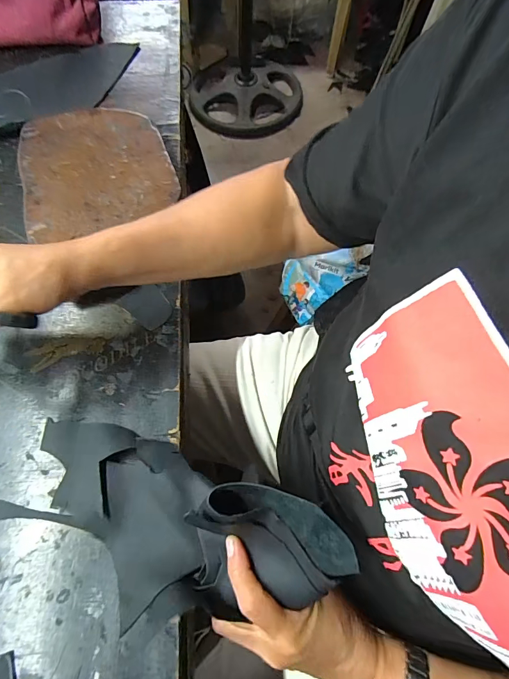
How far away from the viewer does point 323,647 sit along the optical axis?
284 mm

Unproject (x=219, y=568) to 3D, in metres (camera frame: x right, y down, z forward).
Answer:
(-0.028, 0.179, 0.288)

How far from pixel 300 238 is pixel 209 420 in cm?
23.2

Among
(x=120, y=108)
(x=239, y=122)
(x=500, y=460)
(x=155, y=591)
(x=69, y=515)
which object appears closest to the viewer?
(x=500, y=460)

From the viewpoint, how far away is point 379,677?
11.36 inches

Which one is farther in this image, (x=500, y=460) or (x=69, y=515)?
(x=69, y=515)

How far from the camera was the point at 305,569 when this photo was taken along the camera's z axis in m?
0.268

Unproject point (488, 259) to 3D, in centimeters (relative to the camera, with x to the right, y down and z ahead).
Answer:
(10.6, -3.6, 18.3)

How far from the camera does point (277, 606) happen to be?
269mm

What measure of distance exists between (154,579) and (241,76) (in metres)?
1.795

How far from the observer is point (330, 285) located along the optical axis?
55.9cm

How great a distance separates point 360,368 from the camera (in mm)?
254

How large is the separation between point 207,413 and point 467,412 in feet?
1.000

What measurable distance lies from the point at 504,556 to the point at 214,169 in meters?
1.603

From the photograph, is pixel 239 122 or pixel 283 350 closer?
pixel 283 350

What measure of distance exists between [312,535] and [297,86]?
5.886 feet

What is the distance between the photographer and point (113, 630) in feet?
0.884

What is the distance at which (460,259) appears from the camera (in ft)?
0.636

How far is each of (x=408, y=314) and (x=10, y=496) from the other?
1.106 ft

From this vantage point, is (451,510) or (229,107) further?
(229,107)

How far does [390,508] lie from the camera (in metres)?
0.235

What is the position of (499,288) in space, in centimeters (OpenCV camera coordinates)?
(11.0, -2.2, 18.2)

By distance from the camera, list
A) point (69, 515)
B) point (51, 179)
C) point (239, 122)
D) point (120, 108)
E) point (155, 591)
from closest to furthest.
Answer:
point (155, 591) → point (69, 515) → point (51, 179) → point (120, 108) → point (239, 122)
